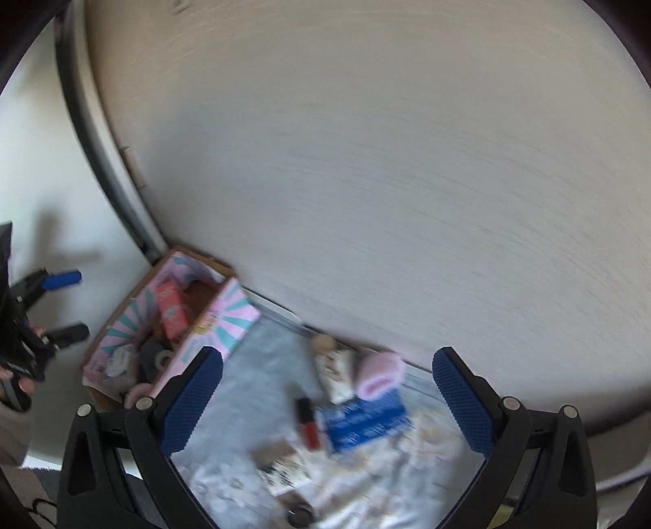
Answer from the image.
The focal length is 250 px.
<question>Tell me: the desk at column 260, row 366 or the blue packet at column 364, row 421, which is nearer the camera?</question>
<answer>blue packet</answer>
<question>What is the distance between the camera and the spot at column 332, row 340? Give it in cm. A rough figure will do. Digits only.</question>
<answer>36</answer>
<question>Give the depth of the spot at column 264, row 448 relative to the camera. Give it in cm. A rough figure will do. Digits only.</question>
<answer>29</answer>
